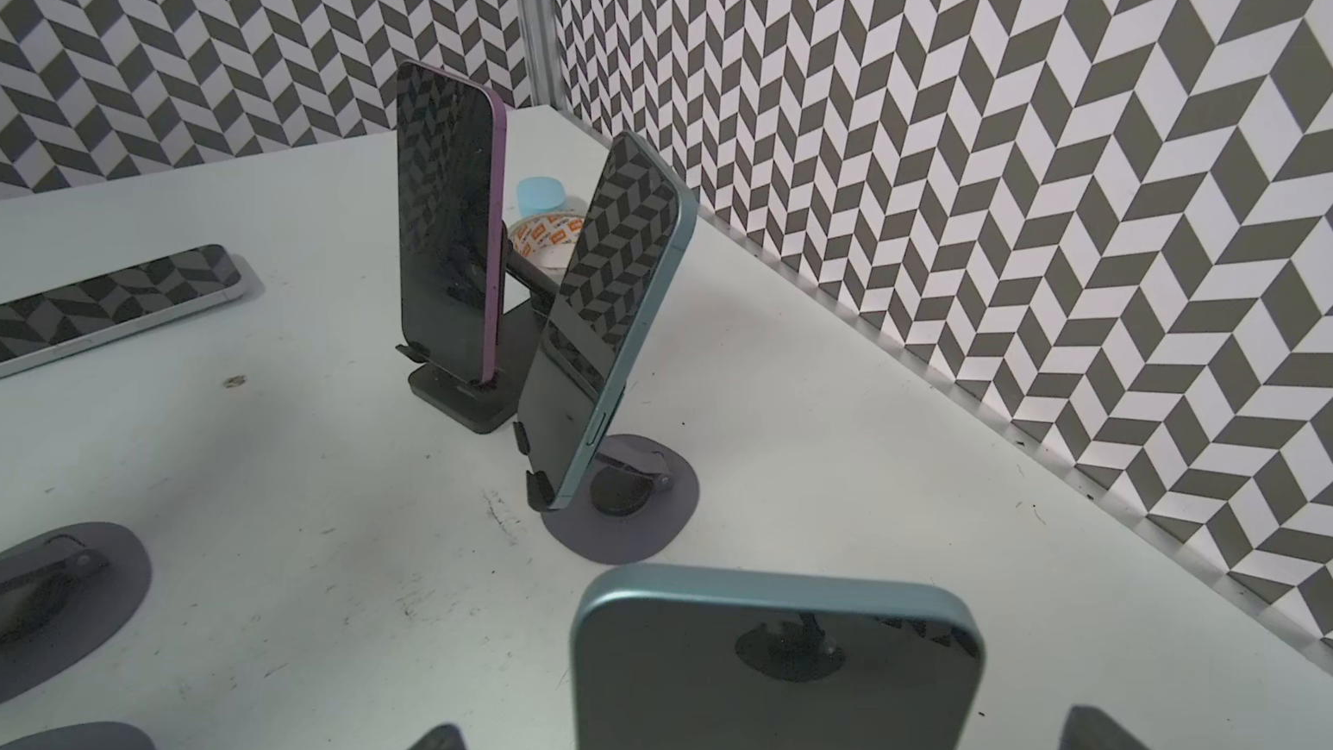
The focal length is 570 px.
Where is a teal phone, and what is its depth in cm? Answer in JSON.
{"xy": [776, 734], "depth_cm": 10.1}
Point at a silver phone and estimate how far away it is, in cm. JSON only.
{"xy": [99, 309], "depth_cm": 38.2}
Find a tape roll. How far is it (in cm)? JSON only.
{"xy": [543, 232], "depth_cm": 47.0}
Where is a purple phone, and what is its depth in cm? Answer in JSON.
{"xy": [448, 242], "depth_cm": 29.9}
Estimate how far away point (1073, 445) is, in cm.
36.9
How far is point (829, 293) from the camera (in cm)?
48.2
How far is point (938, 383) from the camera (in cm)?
43.2
